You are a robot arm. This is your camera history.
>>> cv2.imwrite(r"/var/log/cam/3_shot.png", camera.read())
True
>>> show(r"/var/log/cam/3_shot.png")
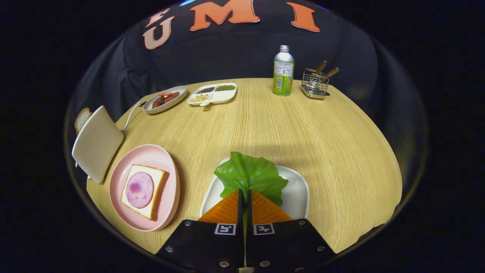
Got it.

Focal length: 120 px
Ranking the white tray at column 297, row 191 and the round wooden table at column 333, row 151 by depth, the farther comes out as the round wooden table.
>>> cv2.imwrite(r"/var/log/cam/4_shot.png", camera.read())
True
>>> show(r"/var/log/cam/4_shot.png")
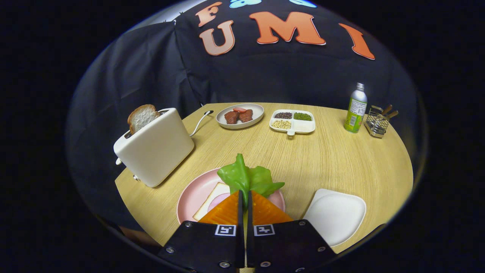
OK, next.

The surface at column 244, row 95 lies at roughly eighty centimetres from the camera.
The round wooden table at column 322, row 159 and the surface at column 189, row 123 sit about sixty centimetres from each other.
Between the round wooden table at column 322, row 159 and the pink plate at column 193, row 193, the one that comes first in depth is the pink plate.
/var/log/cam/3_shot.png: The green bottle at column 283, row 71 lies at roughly twenty-eight centimetres from the camera.
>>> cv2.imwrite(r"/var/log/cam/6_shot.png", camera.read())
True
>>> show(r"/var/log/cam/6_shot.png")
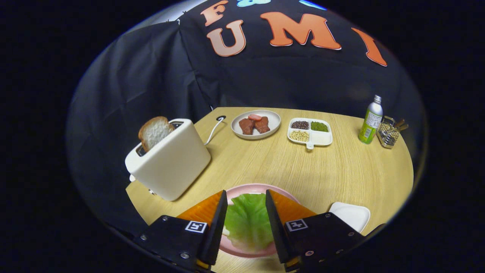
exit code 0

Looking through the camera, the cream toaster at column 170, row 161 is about twenty-four centimetres away.
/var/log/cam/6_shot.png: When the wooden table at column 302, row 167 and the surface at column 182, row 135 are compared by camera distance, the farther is the wooden table at column 302, row 167.
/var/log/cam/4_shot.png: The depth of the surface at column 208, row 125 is fifty-two centimetres.
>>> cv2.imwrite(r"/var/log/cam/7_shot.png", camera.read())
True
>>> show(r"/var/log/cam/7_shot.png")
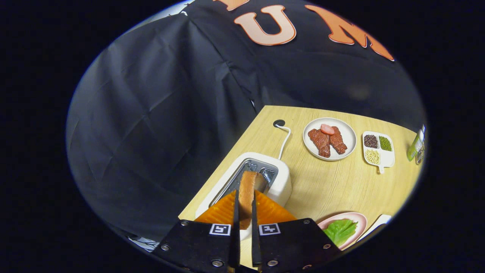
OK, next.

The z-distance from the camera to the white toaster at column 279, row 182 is nineteen centimetres.
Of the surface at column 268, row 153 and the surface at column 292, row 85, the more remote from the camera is the surface at column 292, row 85.
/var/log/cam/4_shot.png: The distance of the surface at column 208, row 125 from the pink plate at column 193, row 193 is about thirty-seven centimetres.
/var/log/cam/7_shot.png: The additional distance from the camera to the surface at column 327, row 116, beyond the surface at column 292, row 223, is forty centimetres.
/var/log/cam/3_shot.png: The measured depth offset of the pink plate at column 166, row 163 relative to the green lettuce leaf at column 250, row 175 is five centimetres.
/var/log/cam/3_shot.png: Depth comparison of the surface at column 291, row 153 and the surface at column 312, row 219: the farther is the surface at column 291, row 153.
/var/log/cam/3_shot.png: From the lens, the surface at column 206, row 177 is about nineteen centimetres away.
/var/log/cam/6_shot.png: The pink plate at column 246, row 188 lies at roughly twenty-seven centimetres from the camera.
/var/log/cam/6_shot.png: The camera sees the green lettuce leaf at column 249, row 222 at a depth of twenty centimetres.
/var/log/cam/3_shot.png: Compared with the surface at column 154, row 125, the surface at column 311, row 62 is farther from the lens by fourteen centimetres.
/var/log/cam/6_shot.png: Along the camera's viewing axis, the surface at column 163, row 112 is eighty centimetres out.
